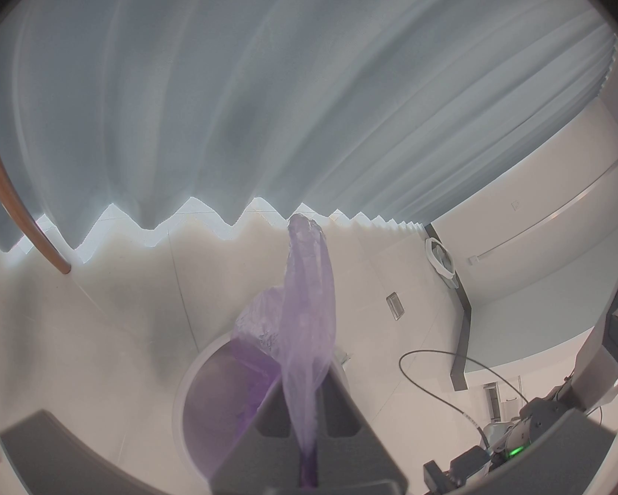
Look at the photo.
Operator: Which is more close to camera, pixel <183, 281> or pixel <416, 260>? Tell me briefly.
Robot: Looks like pixel <183, 281>.
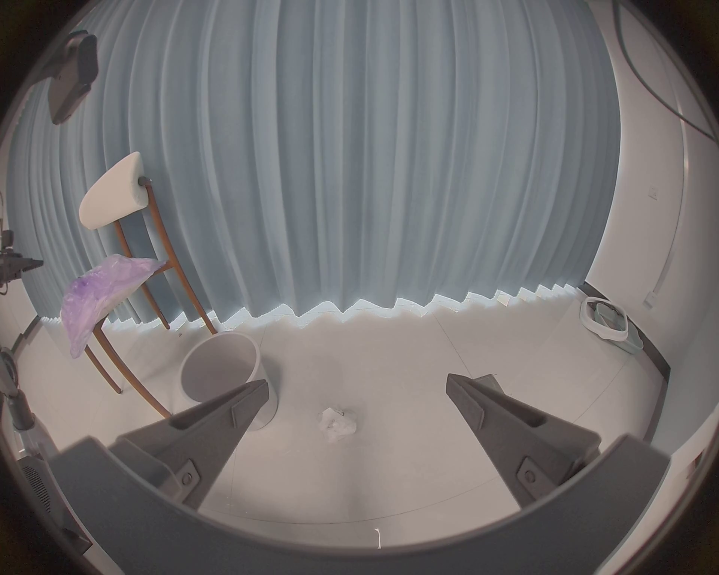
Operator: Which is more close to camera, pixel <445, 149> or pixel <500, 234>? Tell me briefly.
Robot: Looks like pixel <445, 149>.
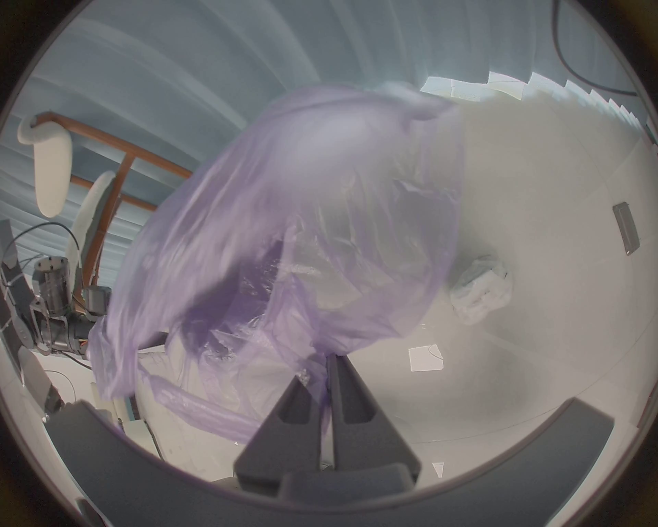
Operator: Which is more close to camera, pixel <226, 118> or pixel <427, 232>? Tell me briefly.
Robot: Looks like pixel <427, 232>.
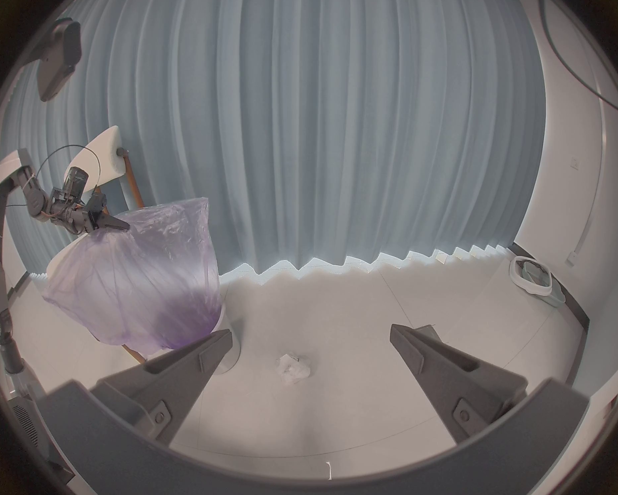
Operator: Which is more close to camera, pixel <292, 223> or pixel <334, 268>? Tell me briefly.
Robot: Looks like pixel <292, 223>.
